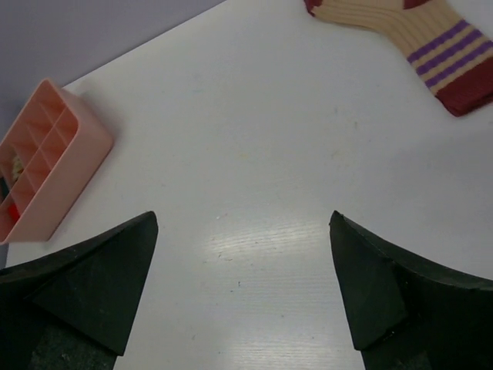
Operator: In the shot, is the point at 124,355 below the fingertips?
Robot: yes
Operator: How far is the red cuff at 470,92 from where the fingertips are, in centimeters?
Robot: 32.9 centimetres
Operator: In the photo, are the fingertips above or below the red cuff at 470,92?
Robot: below
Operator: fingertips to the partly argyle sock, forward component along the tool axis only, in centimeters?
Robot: 26.6 centimetres
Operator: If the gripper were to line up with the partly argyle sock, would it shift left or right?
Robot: right
